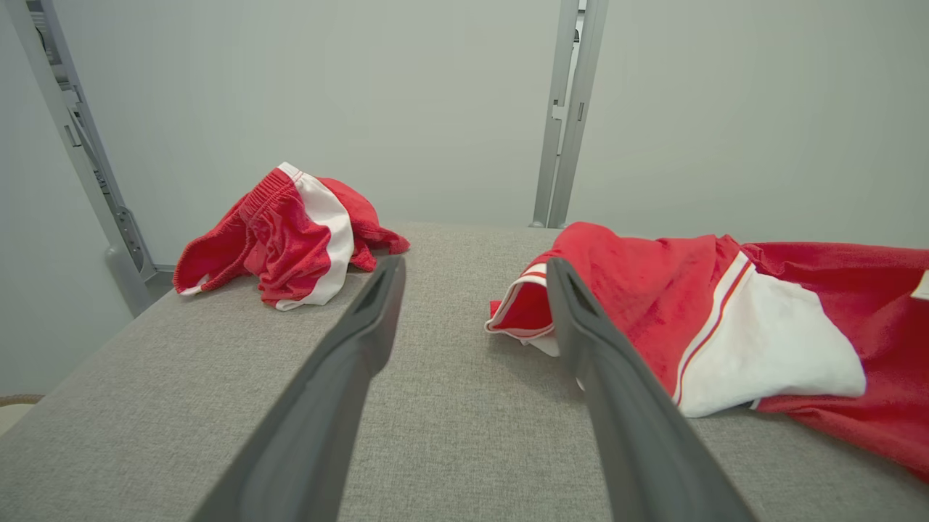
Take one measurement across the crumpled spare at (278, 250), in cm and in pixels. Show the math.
Actual size ≈ 10.9 cm
Opposite edges: (236, 203), (324, 302)
Apparent size = √((324 - 236)² + (302 - 203)²) = 132 px
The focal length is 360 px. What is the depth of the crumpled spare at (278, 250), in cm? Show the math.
Distance from the camera = focal length · actual size / apparent size = 360 · 10.9 / 132 = 29.7 cm
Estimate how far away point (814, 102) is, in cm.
66.9
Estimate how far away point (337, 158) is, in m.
0.769
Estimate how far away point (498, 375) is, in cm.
25.6
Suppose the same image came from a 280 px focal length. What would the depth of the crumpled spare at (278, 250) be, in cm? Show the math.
Distance from the camera = focal length · actual size / apparent size = 280 · 10.9 / 132 = 23.1 cm
